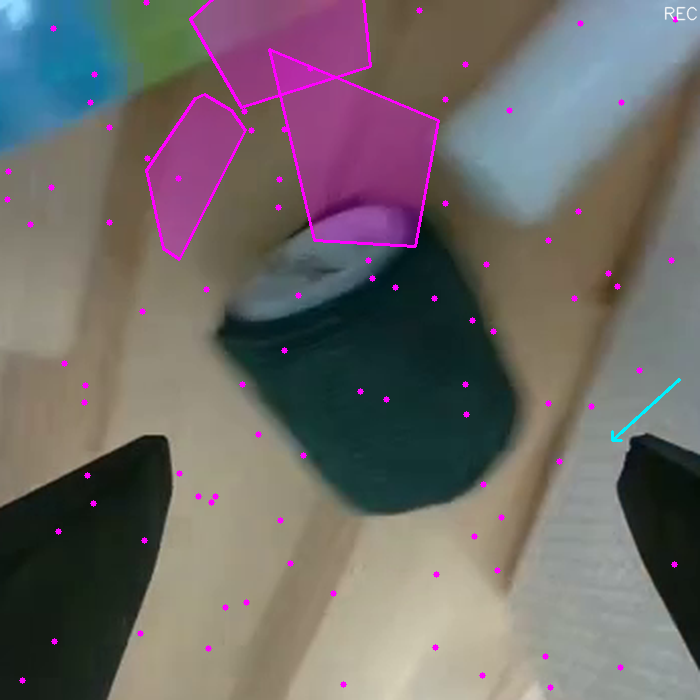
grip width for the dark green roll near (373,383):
6.3 centimetres
